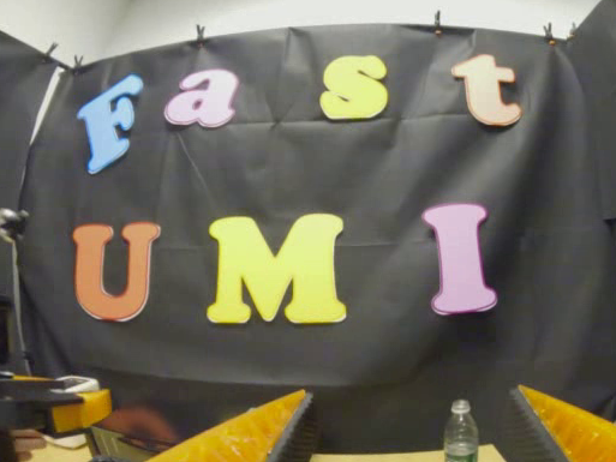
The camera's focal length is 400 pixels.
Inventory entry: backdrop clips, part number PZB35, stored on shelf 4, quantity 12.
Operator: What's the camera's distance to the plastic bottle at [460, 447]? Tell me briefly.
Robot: Seen from the camera, the plastic bottle at [460, 447] lies at a depth of 58.4 cm.
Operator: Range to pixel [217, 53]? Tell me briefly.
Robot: The depth of pixel [217, 53] is 123.8 cm.
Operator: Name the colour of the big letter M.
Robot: Yellow
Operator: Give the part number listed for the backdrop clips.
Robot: The part number for the backdrop clips is PZB35.
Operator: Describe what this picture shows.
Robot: A wrist or hand-held gripper camera view shows colourful letters spelling "Fast UMI" on a black cloth backdrop, with a clear bottle below and the gripper's fingers at the bottom edge.
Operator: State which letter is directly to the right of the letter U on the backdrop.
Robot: The letter M
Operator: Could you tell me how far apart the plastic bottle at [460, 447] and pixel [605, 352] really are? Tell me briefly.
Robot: The distance of the plastic bottle at [460, 447] from pixel [605, 352] is about 61.6 cm.
